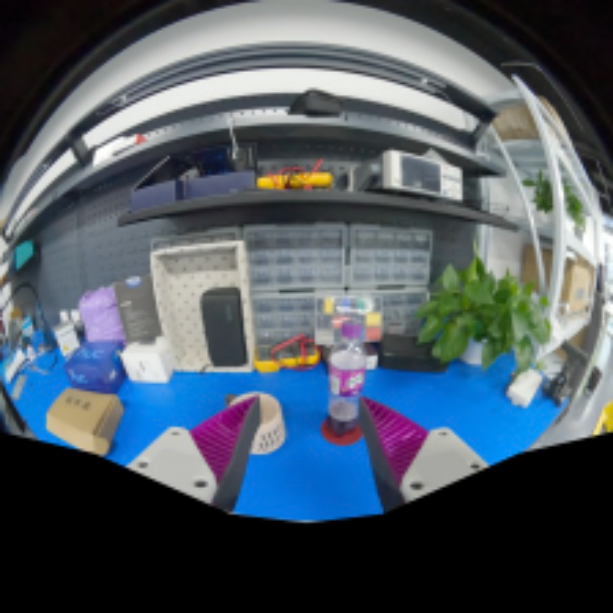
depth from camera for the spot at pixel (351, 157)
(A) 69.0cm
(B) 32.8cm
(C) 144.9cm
(A)
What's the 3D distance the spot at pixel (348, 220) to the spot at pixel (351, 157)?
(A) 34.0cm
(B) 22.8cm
(B)
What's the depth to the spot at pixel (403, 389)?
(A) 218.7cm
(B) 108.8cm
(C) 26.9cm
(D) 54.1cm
(D)
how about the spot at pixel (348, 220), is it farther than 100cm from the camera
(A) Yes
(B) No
(B)
